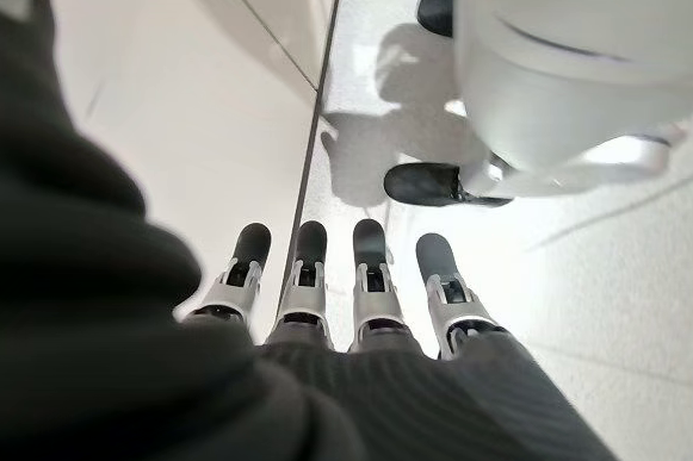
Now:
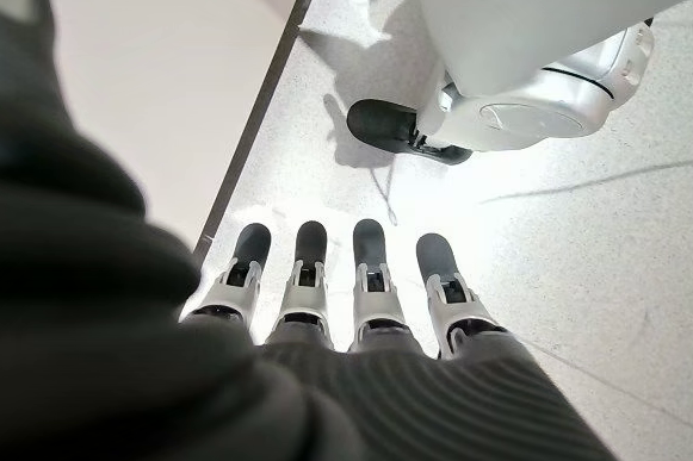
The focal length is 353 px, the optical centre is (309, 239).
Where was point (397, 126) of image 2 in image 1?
[437, 184]
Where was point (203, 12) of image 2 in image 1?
[250, 139]
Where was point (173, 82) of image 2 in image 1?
[236, 205]
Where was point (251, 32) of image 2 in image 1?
[285, 139]
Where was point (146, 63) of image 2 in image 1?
[216, 198]
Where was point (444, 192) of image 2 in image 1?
[499, 231]
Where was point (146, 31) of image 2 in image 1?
[213, 173]
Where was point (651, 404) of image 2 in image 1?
out of view
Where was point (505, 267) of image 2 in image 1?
[586, 292]
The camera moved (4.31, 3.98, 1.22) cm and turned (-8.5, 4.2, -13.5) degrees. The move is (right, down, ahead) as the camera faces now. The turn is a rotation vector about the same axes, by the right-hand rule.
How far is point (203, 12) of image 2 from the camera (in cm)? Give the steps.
Match in image 1: (250, 139)
Lens distortion: small
Corrected for the turn = (250, 139) rotated by (8.5, -4.2, 13.5) degrees = (252, 63)
Disparity in y = 63 - 12 = 51 px
Pixels from centre = 63 - 239 = -176 px
Depth = (focal length * move down - pixels from centre * move ahead) / disparity = (353 * 3.98 - (-176) * 1.22) / 51 = (1404.94 - (-214.72)) / 51 = 1619.66 / 51 = 31.8 cm
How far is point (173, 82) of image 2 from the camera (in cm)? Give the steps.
Match in image 1: (236, 205)
Lens distortion: small
Corrected for the turn = (236, 205) rotated by (8.5, -4.2, 13.5) degrees = (223, 130)
Disparity in x = 223 - 173 = 50 px
Pixels from centre = 223 - 309 = -86 px
Depth = (focal length * move right - pixels from centre * move ahead) / disparity = (353 * 4.31 - (-86) * 1.22) / 50 = (1521.43 - (-104.92)) / 50 = 1626.35 / 50 = 32.5 cm
